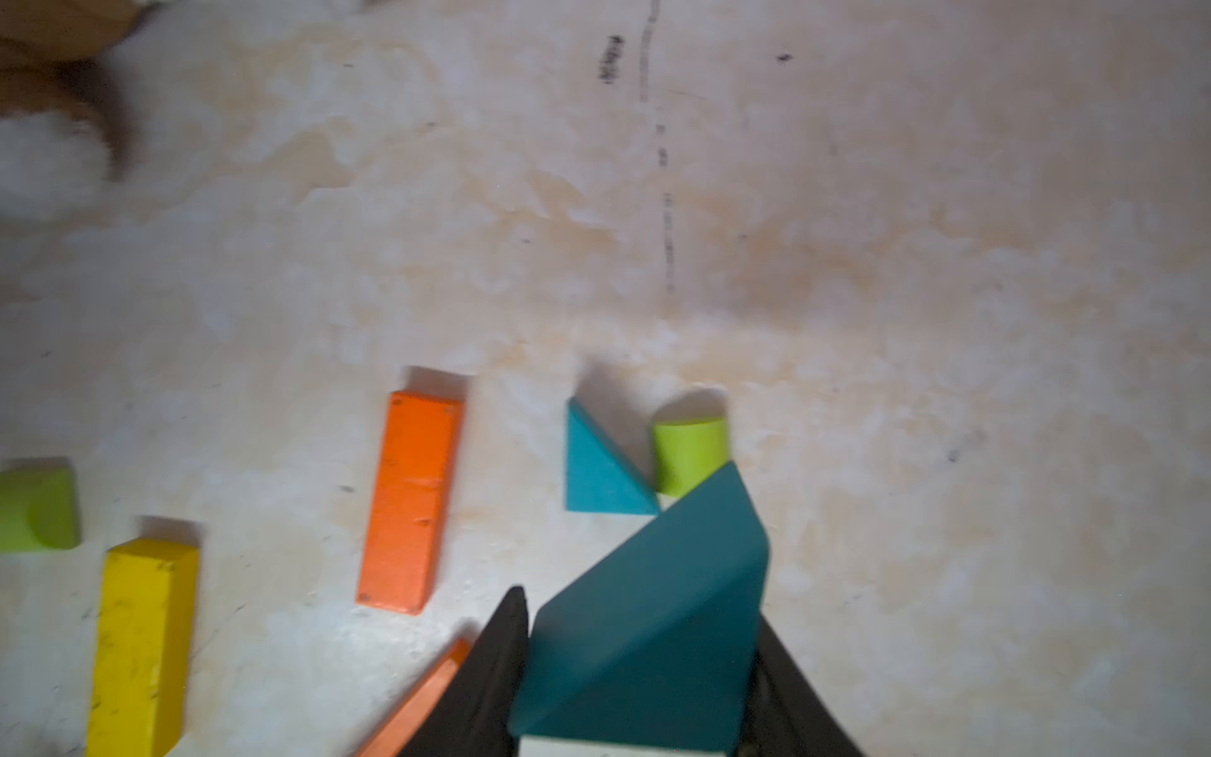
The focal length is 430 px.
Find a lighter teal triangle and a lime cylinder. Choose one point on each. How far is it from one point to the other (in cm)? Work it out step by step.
Lighter teal triangle: at (600, 475), depth ≈ 17.4 cm
Lime cylinder: at (688, 451), depth ≈ 18.6 cm
Gap in the image plane ≈ 3.9 cm
Depth gap = 18.6 − 17.4 = 1.2 cm
Distance = √(gap in the image plane² + depth gap²) = √(3.9² + 1.2²) = 4.1 cm
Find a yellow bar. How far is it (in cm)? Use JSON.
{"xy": [140, 642], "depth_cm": 18.8}
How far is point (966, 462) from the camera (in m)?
0.206
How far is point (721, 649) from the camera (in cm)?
7.5
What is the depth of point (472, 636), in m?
0.203
